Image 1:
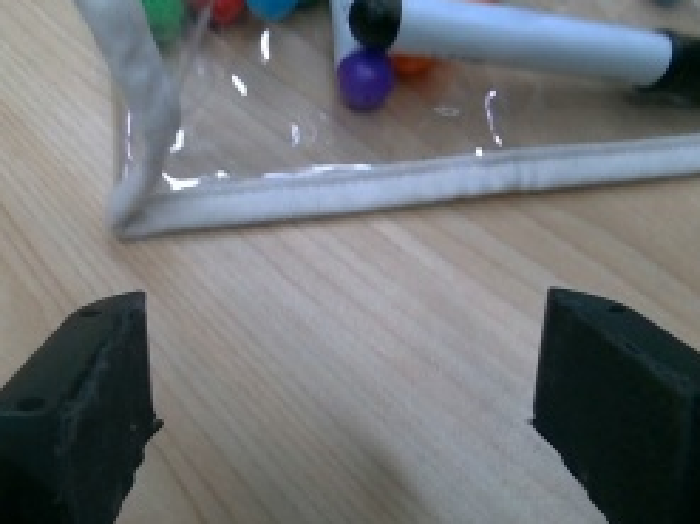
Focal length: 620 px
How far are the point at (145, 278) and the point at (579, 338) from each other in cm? Best guess: 9.3 centimetres.
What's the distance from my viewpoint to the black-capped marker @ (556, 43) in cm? Roughly 16.8 centimetres.
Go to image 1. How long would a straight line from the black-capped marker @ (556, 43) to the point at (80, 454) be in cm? Roughly 15.5 centimetres in a straight line.
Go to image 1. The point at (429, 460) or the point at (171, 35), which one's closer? Closer: the point at (429, 460)
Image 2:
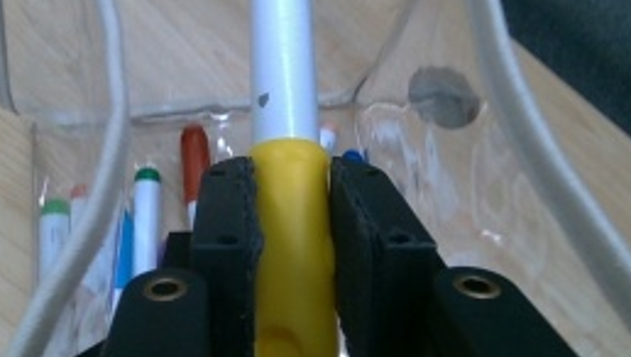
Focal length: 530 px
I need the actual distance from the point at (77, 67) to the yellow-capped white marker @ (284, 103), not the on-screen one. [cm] 25.1 centimetres
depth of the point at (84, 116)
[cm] Looks like 29.2 centimetres.
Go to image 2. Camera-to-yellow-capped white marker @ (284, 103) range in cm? The yellow-capped white marker @ (284, 103) sits about 10.1 centimetres away.
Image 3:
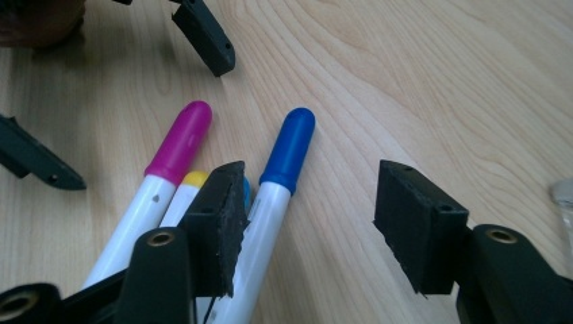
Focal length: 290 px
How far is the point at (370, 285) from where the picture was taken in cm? 12.3 centimetres, roughly.
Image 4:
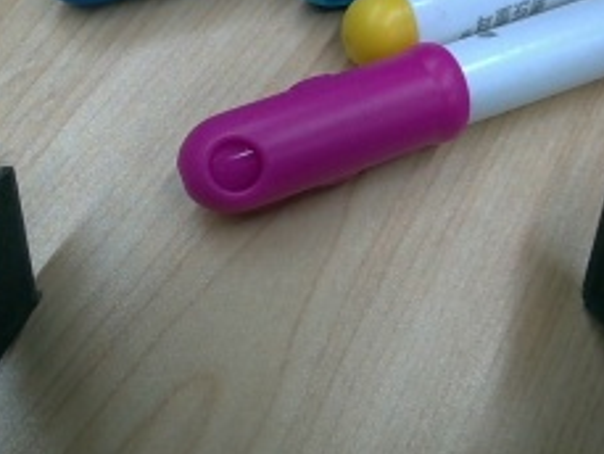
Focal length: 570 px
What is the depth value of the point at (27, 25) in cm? The point at (27, 25) sits about 11.1 centimetres away.
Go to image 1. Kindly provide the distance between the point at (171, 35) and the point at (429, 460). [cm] Approximately 12.9 centimetres.
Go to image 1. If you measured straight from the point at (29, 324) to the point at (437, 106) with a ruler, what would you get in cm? 12.3 centimetres
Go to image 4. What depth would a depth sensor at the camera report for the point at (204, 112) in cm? About 10.6 centimetres.
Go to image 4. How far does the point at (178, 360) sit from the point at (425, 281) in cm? It's about 4.3 centimetres.
